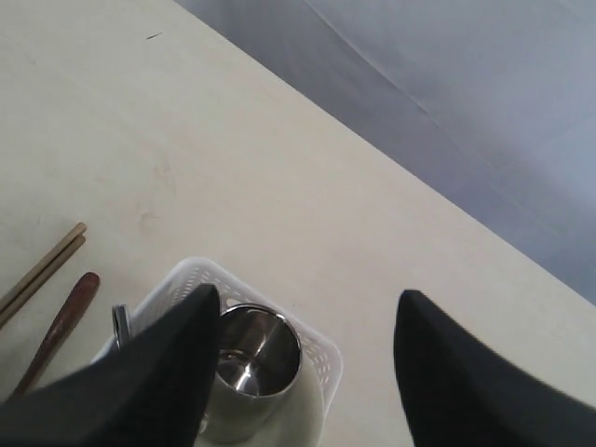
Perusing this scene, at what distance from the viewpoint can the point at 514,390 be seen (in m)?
0.073

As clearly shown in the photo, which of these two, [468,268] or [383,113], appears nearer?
[468,268]

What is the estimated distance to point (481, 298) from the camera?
21.97 inches

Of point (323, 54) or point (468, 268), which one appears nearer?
point (468, 268)

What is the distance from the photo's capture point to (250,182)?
0.509 m

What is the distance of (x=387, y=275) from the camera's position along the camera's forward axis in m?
0.521

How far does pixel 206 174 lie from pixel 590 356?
52.5 cm

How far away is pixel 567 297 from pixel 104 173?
592 millimetres

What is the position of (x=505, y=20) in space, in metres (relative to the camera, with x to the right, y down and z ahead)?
(0.313, -0.278, 0.697)

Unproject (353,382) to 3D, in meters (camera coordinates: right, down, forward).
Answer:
(0.055, 0.171, 0.445)

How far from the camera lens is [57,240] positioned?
0.402 meters

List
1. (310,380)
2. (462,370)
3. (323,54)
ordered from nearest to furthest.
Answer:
1. (462,370)
2. (310,380)
3. (323,54)

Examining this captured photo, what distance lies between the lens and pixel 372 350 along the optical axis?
1.540 feet

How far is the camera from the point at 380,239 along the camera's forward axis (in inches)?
21.30

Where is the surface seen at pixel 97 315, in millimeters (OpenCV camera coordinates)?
(-167, 92, 386)

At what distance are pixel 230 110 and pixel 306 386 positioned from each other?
0.333 m

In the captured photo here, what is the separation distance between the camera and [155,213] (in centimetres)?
44.9

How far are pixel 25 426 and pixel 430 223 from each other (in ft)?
1.853

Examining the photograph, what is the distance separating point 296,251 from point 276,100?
20.8 centimetres

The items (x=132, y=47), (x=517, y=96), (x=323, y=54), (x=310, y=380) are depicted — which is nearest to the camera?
(x=310, y=380)

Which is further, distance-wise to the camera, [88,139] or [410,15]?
[410,15]

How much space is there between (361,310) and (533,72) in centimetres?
50.1

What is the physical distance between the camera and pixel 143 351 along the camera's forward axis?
8.3 centimetres
